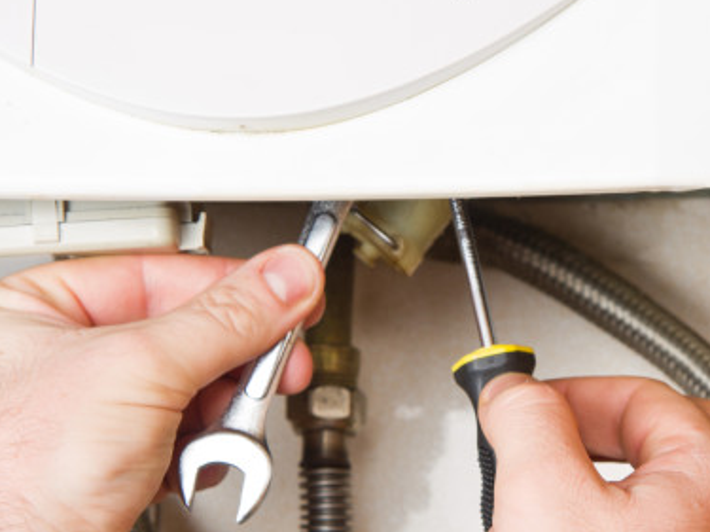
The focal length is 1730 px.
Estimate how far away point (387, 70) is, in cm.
60.2
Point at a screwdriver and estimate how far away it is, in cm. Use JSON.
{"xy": [485, 354], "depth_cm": 62.0}
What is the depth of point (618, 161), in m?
0.60
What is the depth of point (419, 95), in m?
0.61
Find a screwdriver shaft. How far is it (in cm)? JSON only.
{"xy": [472, 269], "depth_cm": 66.0}
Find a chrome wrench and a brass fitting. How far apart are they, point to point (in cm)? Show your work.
Chrome wrench: at (256, 390), depth ≈ 64.4 cm
Brass fitting: at (332, 370), depth ≈ 76.8 cm
Difference in the image plane ≈ 3.3 cm
Depth difference = 76.8 - 64.4 = 12.4 cm
Straight-line distance = √(difference in the image plane² + depth difference²) = √(3.3² + 12.4²) = 12.8 cm
